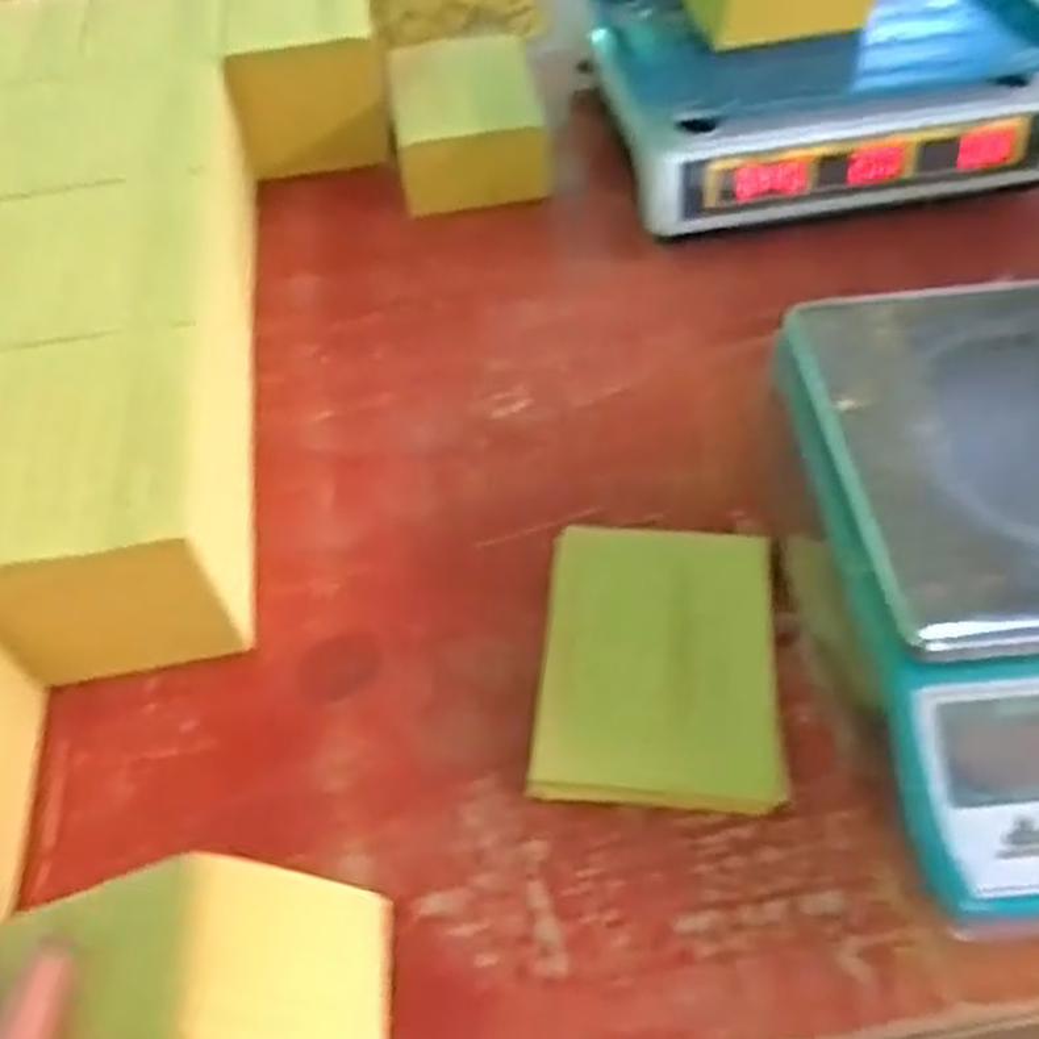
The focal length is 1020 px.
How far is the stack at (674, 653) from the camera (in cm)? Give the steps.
Edge pixels: (656, 529), (656, 806)
Actual span ~ 14.7 cm
Span in pixels = 806 - 529 = 277 px
Distance = focal length * actual span / span in pixels = 1020 * 14.7 / 277 = 54.1 cm
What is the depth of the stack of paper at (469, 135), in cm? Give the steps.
Edge pixels: (458, 37), (483, 207)
Actual span ~ 14.2 cm
Span in pixels = sqrt((483 - 458)**2 + (207 - 37)**2) = 172 px
Distance = focal length * actual span / span in pixels = 1020 * 14.2 / 172 = 84.2 cm
